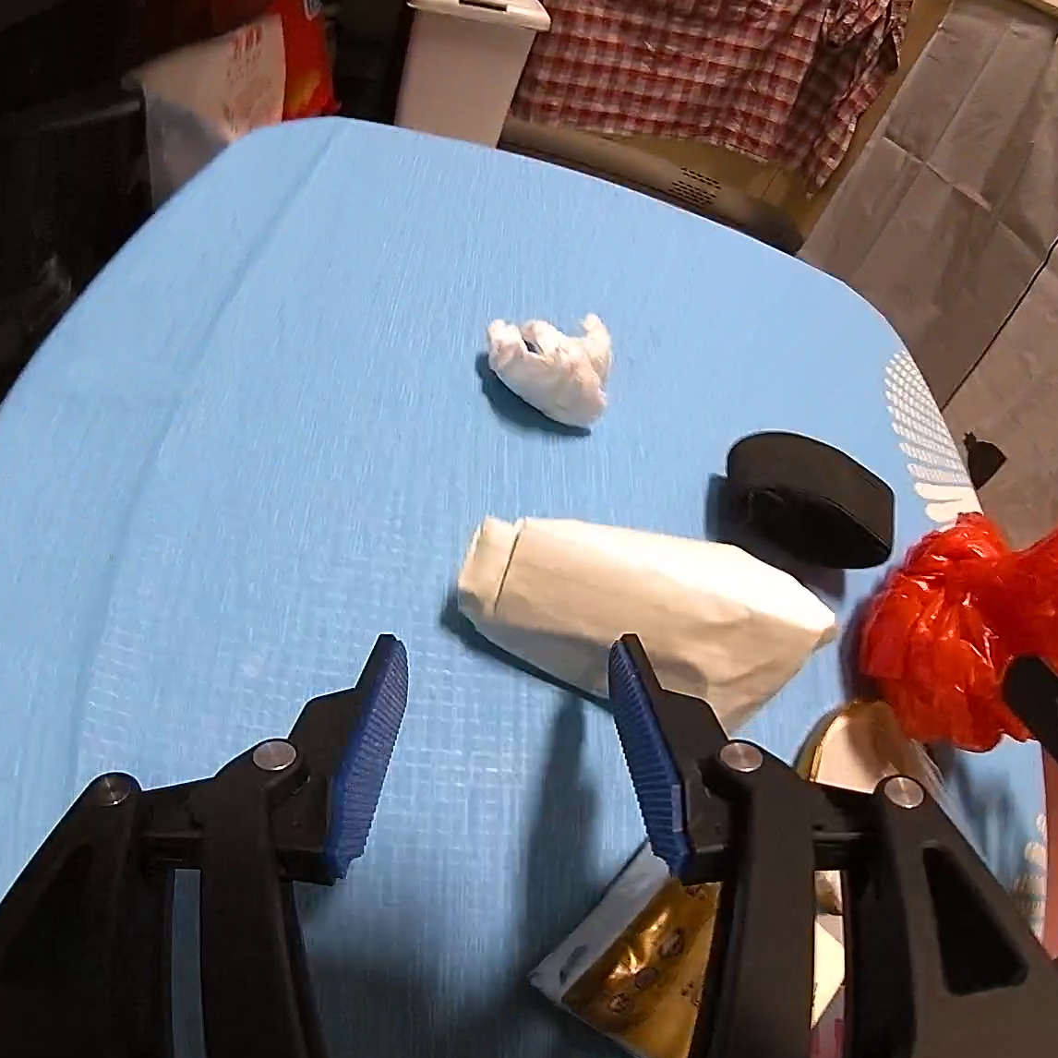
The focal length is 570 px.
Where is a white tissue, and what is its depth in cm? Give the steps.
Location: (558, 372)
Endpoints: (493, 370), (609, 370)
Span in the image = 609 − 493 = 116 px
Physical span ≈ 3.8 cm
Depth = focal length × physical span ÷ span in the image = 570 × 3.8 ÷ 116 = 18.7 cm
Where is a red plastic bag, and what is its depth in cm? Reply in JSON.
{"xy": [968, 602], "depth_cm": 13.3}
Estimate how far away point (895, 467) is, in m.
0.244
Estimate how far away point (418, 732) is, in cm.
12.6
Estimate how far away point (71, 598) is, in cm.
11.3
